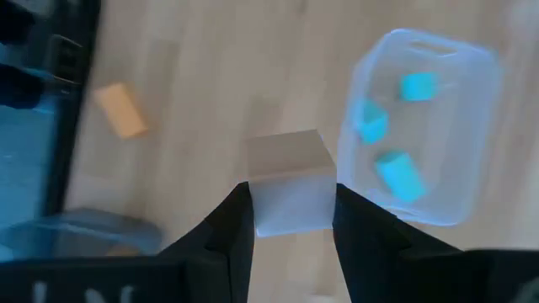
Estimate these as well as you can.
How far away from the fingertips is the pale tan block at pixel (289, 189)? 2.0 centimeters.
